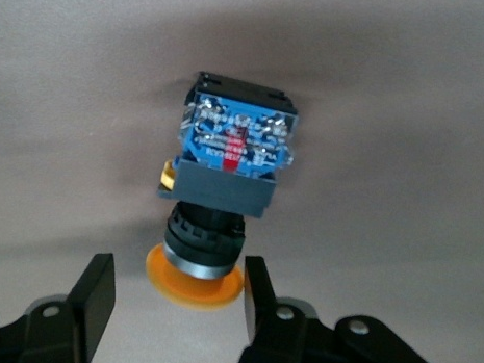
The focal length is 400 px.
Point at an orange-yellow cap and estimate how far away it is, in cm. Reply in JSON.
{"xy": [189, 292], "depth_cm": 14.7}
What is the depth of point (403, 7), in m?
0.137
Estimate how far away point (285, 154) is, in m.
0.130
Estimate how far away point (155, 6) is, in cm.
14.0
